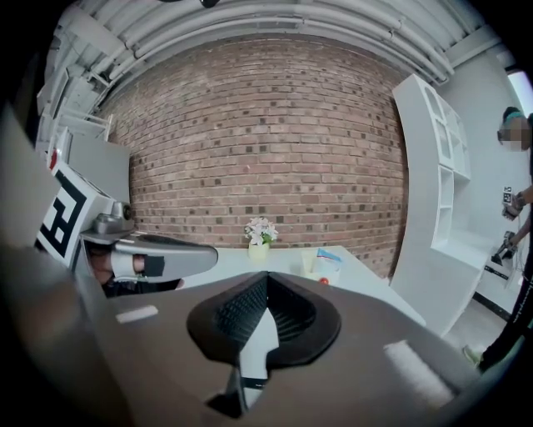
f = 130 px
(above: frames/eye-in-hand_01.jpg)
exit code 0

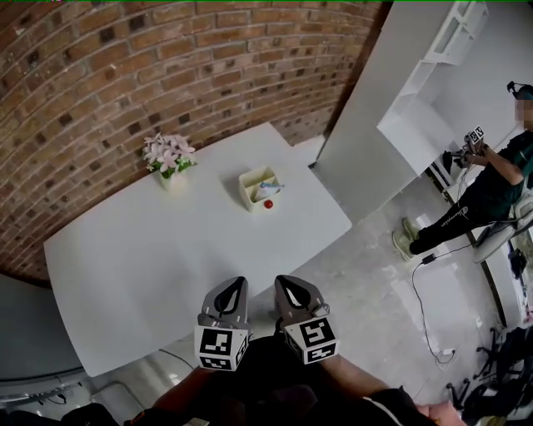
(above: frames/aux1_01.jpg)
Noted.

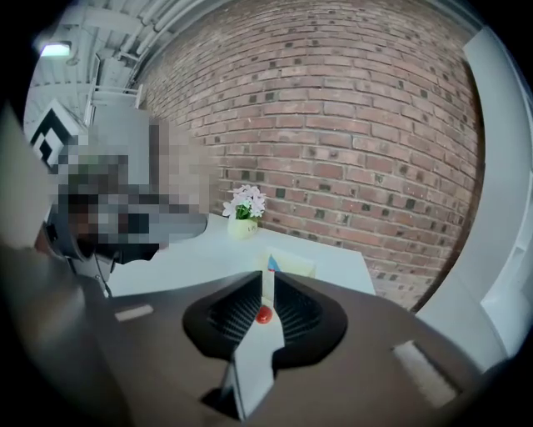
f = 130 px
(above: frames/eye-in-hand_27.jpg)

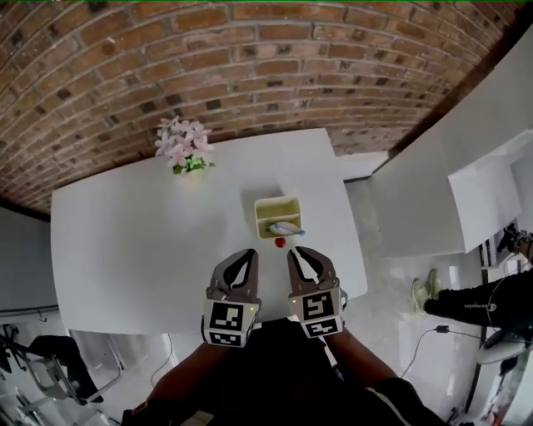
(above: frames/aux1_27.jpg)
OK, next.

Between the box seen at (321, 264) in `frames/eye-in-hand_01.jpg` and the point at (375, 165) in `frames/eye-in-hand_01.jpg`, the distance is 76.4 cm.
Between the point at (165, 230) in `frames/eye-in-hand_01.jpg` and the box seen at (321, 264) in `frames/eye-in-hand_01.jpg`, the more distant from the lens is the point at (165, 230) in `frames/eye-in-hand_01.jpg`.
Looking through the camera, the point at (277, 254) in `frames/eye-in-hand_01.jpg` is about 64.4 cm away.
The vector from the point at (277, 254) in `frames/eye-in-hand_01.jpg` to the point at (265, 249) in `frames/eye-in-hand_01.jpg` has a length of 8.6 cm.
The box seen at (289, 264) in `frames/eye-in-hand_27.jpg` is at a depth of 24.1 cm.
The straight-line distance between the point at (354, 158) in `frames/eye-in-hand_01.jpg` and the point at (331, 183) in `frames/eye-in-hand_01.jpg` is 22.6 cm.
